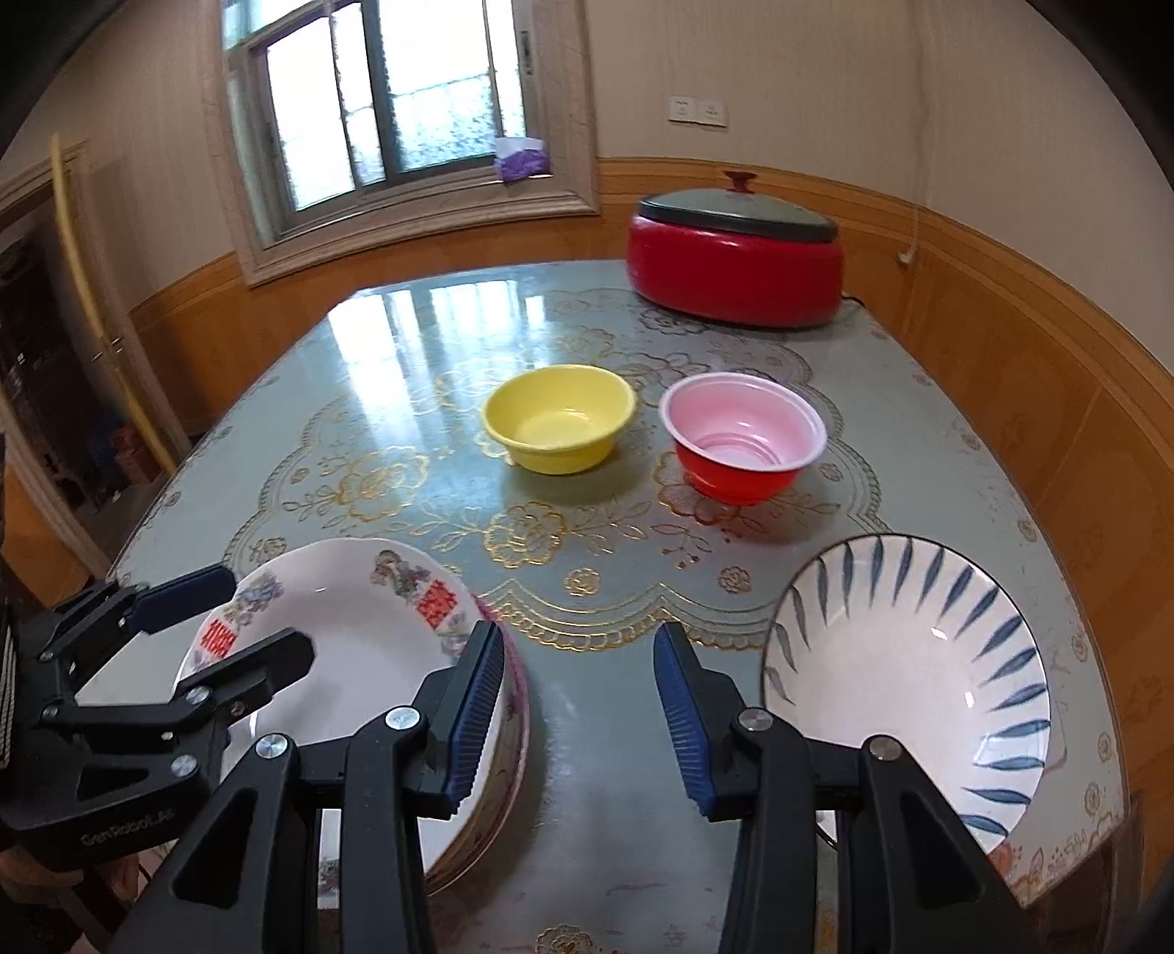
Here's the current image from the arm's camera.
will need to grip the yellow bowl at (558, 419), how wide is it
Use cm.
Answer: ~10.6 cm.
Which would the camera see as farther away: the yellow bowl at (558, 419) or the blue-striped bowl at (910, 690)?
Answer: The yellow bowl.
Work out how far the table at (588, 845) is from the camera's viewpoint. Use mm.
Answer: ~153 mm.
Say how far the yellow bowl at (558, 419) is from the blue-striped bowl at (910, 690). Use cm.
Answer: ~30.9 cm.
